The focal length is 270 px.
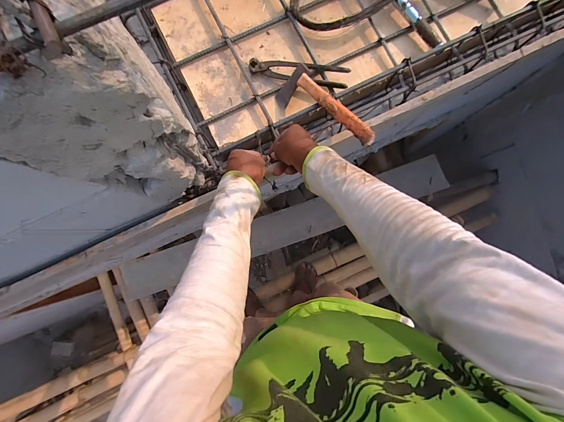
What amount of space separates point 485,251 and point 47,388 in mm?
2022

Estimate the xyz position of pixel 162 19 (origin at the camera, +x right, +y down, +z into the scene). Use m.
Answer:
(-0.290, -0.467, 0.664)

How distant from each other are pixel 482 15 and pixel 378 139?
0.42 meters

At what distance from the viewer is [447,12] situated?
65.4 centimetres

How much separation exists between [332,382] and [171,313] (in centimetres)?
17.5

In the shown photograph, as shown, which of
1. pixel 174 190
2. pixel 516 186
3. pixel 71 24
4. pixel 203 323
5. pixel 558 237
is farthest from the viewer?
pixel 516 186

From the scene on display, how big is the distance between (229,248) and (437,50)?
63.6 centimetres

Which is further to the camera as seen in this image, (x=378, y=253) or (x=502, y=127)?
(x=502, y=127)

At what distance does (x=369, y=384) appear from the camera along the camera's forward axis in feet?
0.66

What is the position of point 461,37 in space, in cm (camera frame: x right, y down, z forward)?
(38.6, -37.2, 58.6)

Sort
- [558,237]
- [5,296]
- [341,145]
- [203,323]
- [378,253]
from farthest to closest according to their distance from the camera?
[558,237] > [341,145] > [5,296] > [378,253] > [203,323]

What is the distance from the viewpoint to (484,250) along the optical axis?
23.7 cm

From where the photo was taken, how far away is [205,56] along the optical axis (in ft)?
2.15

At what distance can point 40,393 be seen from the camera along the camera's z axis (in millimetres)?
1397

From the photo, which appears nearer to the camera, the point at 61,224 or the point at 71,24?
the point at 71,24

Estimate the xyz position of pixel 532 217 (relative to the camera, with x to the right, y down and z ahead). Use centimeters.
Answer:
(114.7, 3.1, 125.2)

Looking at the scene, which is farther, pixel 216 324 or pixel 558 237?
pixel 558 237

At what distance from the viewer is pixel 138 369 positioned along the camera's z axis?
247mm

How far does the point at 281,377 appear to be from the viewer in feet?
0.95

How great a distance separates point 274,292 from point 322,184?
1026mm

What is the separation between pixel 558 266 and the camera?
1209 millimetres

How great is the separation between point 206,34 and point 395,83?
0.47 meters

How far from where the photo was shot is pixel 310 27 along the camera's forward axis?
0.64 meters
